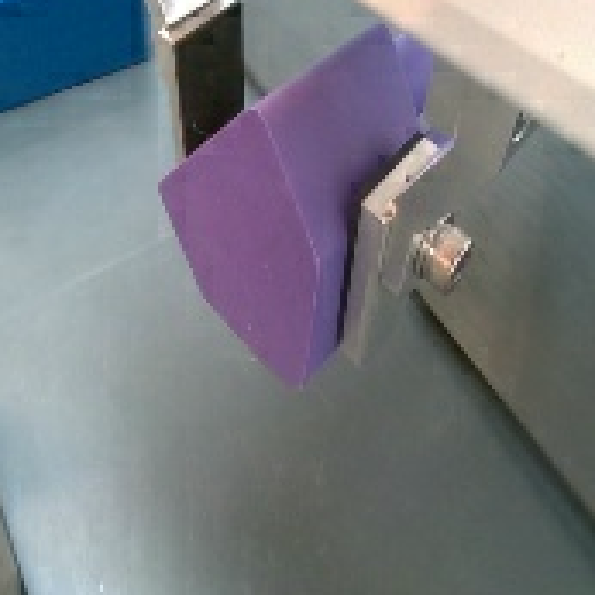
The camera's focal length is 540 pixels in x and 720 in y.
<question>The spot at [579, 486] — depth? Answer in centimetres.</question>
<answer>22.9 cm</answer>
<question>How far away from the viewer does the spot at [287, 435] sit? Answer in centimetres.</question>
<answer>23.5 cm</answer>
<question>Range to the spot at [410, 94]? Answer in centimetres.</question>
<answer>13.0 cm</answer>
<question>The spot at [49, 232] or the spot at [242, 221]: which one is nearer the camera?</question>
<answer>the spot at [242, 221]</answer>
